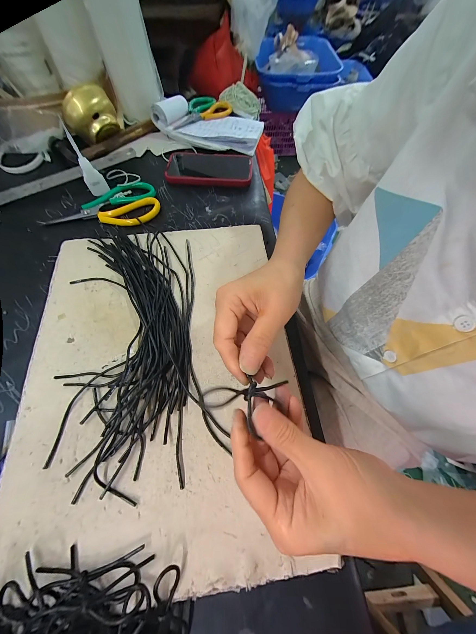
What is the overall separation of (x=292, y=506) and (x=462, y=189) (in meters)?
0.246

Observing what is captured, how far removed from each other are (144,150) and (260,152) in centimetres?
33.8

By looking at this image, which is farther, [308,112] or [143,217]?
[143,217]

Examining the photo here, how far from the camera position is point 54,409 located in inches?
8.73

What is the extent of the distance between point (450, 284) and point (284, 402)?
170 mm

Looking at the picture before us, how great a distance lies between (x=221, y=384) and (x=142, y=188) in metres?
0.393

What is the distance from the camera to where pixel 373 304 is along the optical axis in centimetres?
23.0

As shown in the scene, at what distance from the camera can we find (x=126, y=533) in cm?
18.3

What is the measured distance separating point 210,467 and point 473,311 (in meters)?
0.261

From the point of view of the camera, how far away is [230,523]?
0.186 metres

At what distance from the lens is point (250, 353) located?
0.543 feet

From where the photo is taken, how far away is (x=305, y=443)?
0.138 metres

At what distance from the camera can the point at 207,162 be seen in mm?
443

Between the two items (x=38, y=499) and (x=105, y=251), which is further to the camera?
(x=105, y=251)

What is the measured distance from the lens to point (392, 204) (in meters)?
0.189

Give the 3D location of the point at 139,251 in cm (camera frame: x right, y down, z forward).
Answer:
(-14.3, -9.5, 30.8)

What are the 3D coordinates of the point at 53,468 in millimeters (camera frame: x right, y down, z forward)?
(-174, 143, 200)

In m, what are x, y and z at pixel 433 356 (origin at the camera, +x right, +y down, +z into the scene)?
(0.177, 0.036, 0.193)

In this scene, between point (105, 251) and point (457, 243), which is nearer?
point (457, 243)

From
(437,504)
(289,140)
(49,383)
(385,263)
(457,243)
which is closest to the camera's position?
(437,504)

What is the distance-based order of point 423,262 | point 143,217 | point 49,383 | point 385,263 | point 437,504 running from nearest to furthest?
point 437,504 → point 423,262 → point 385,263 → point 49,383 → point 143,217

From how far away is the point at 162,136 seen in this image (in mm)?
466

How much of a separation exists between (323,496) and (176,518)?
0.140 metres
